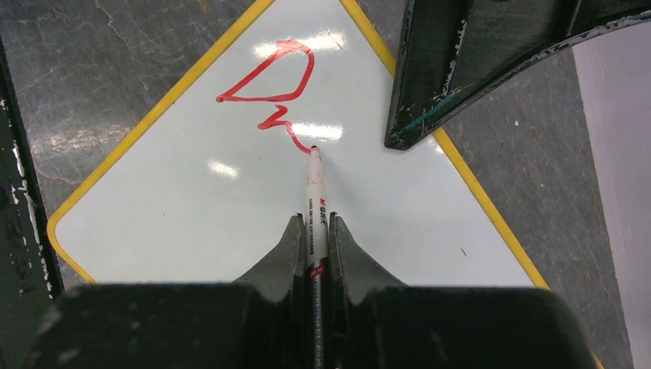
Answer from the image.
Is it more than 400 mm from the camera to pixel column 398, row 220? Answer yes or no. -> no
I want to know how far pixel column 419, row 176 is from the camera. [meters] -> 0.180
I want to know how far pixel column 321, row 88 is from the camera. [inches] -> 6.9
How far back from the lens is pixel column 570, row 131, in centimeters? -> 50.2
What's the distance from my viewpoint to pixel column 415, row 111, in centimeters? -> 15.9
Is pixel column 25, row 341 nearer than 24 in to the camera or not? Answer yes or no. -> yes
